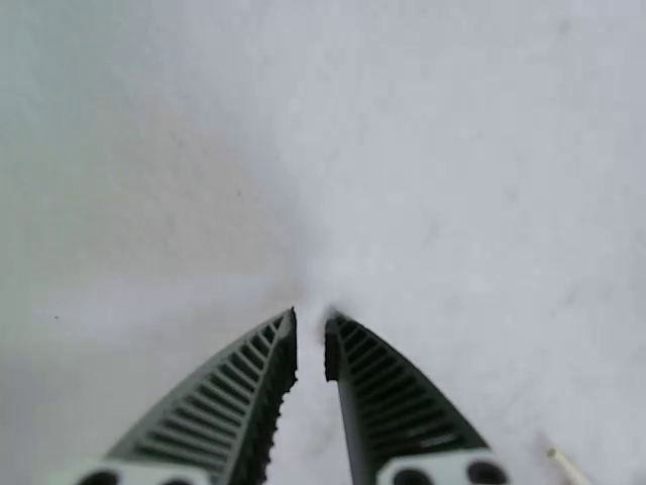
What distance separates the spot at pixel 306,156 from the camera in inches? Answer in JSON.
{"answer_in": 6.2}
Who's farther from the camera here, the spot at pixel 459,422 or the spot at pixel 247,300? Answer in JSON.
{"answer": "spot at pixel 247,300"}
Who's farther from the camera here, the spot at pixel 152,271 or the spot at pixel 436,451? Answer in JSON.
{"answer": "spot at pixel 152,271"}
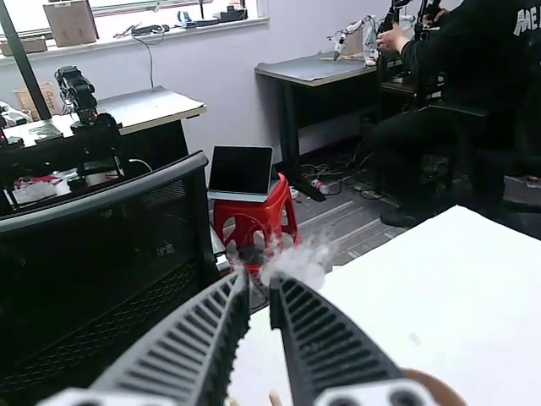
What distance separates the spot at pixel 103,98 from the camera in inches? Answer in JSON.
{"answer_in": 79.0}
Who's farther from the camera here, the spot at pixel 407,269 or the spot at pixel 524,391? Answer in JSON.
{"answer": "spot at pixel 407,269"}
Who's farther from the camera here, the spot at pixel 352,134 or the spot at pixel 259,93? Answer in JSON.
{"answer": "spot at pixel 352,134"}
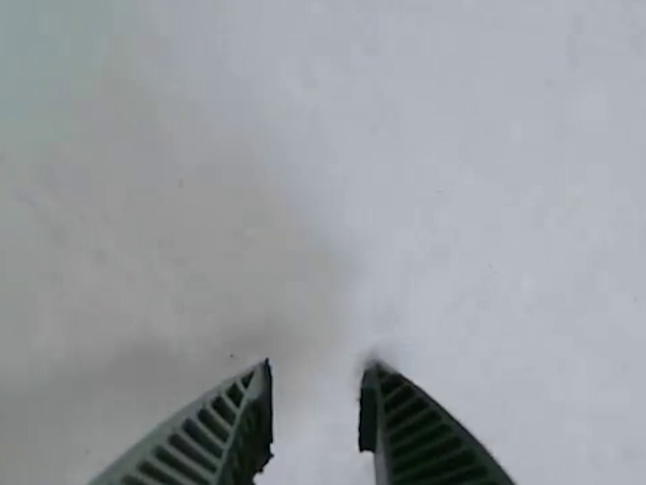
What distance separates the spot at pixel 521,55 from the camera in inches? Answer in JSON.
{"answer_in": 6.1}
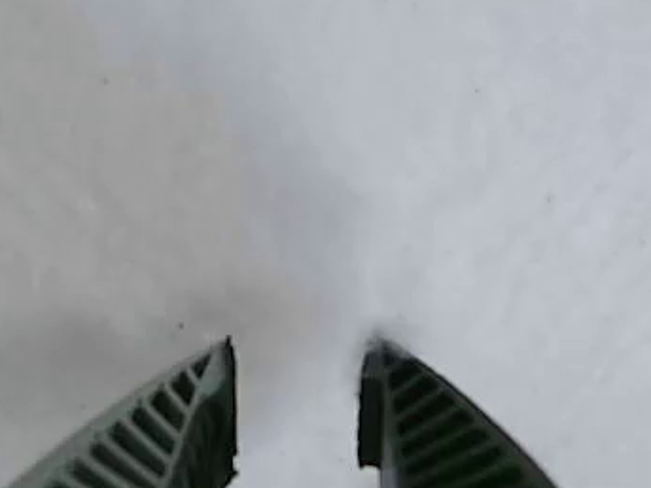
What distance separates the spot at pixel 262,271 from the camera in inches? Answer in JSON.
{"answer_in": 5.5}
